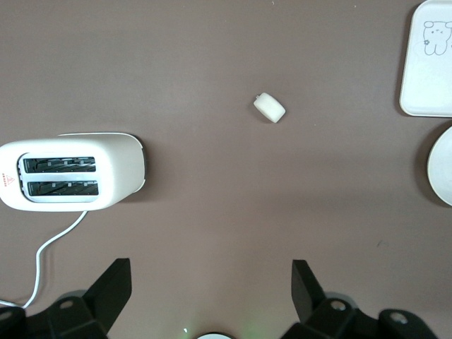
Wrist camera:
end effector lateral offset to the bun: Right 94 millimetres.
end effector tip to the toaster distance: 412 millimetres.
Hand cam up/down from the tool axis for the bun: Up.
